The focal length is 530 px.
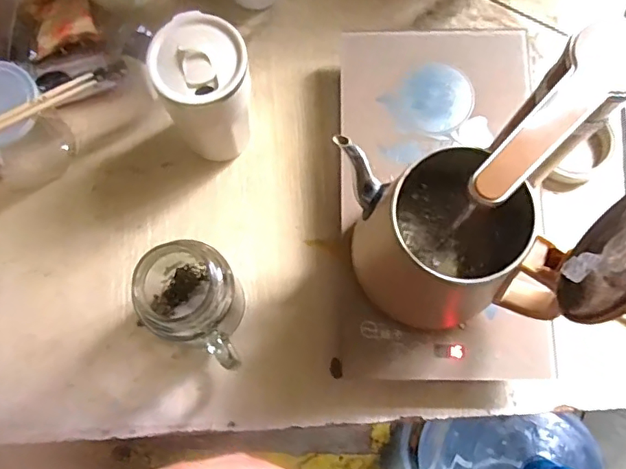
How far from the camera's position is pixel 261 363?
53.3 cm

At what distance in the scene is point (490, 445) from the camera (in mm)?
843

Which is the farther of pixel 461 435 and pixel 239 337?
pixel 461 435

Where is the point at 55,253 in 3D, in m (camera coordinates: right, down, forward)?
(-0.281, 0.022, 0.563)

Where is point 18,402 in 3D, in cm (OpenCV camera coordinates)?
(-30.2, 17.3, 51.4)

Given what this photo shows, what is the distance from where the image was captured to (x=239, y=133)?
0.546 m

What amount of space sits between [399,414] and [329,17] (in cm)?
45.0

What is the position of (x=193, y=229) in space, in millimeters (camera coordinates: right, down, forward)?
(-131, -4, 566)

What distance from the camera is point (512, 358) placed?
489 millimetres

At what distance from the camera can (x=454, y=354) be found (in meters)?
0.496

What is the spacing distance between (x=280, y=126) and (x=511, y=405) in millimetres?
380

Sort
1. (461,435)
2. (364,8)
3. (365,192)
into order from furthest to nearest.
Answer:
(461,435), (364,8), (365,192)

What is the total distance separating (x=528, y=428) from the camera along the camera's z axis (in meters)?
0.831

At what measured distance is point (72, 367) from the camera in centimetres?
52.8

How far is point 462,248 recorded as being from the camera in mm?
450

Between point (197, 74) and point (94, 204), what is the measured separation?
212mm

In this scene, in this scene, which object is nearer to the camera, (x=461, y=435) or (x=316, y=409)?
(x=316, y=409)

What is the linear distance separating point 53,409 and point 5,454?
0.671 metres

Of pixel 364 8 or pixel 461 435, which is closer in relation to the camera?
pixel 364 8

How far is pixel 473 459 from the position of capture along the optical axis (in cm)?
84.4

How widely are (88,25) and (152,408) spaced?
43.7 cm

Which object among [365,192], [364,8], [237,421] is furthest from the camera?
[364,8]

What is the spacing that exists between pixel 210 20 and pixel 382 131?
0.662 feet
